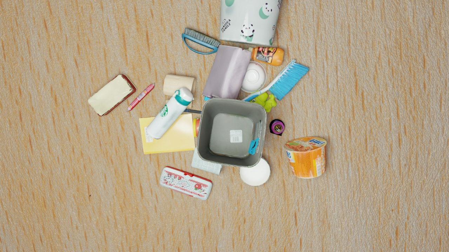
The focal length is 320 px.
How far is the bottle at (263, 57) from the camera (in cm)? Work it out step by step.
Edge pixels: (248, 49), (284, 51)
True span ≈ 13.1 cm
Span in pixels = √((284 − 248)² + (51 − 49)²) = 36 px
Distance = focal length × true span ÷ span in pixels = 320 × 13.1 ÷ 36 = 116.4 cm
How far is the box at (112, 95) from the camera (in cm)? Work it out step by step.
Edge pixels: (94, 109), (130, 80)
True span ≈ 17.5 cm
Span in pixels = √((130 − 94)² + (109 − 80)²) = 46 px
Distance = focal length × true span ÷ span in pixels = 320 × 17.5 ÷ 46 = 121.7 cm
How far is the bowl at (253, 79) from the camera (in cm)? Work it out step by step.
Edge pixels: (258, 62), (248, 92)
True span ≈ 11.6 cm
Span in pixels = √((258 − 248)² + (92 − 62)²) = 32 px
Distance = focal length × true span ÷ span in pixels = 320 × 11.6 ÷ 32 = 116.0 cm
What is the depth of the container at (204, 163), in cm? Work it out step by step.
Edge pixels: (192, 156), (222, 165)
True span ≈ 11.6 cm
Span in pixels = √((222 − 192)² + (165 − 156)²) = 31 px
Distance = focal length × true span ÷ span in pixels = 320 × 11.6 ÷ 31 = 119.7 cm
